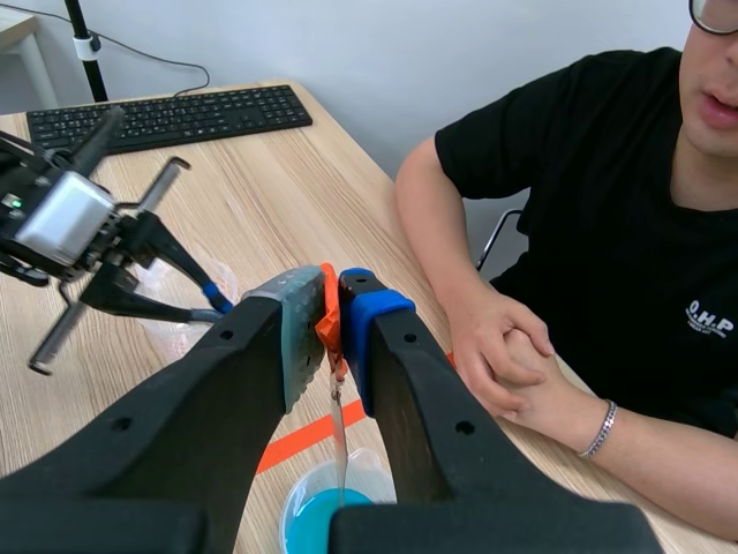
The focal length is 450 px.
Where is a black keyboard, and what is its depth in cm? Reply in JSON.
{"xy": [182, 120], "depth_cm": 72.0}
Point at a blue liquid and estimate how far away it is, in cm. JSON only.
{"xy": [308, 530], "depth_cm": 36.0}
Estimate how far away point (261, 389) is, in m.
0.092
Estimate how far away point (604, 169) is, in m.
0.531
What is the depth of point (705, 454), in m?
0.426
